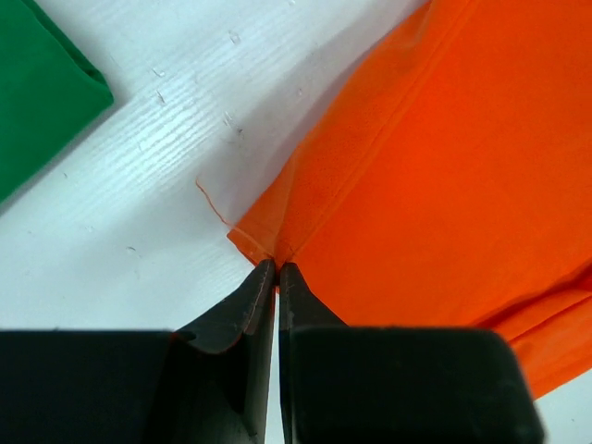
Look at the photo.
### quick check: the spot at (89, 134) or the spot at (202, 329) closer to cam? Answer in JSON.
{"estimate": "spot at (202, 329)"}

### Estimate the true distance between the spot at (494, 128) and the spot at (490, 264). [inches] Answer in JSON.
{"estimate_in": 4}

### Work out how far the spot at (494, 128) is from the camera's viewpoint. [inches] Answer in JSON.
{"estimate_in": 9}

### How far off is the spot at (95, 136) from the spot at (381, 153), in inches? Answer in JSON.
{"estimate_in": 6}

### Say the depth of the spot at (95, 136). [inches] Answer in JSON.
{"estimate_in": 8}

